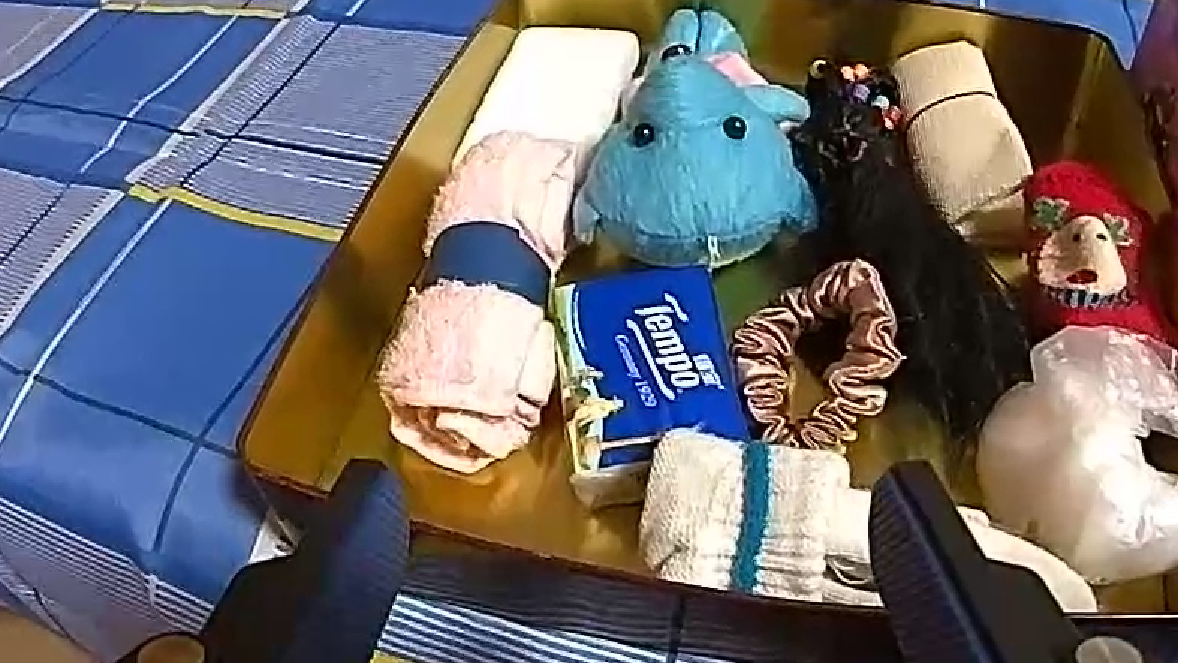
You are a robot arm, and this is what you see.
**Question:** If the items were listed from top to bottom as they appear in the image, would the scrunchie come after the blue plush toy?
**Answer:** yes

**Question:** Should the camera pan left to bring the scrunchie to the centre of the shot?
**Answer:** no

